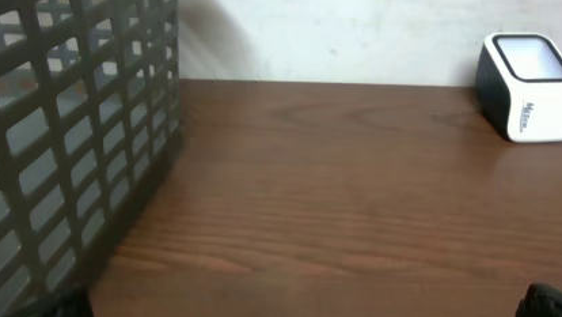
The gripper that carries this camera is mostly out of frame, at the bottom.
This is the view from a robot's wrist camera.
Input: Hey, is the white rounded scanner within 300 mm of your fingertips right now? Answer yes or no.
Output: no
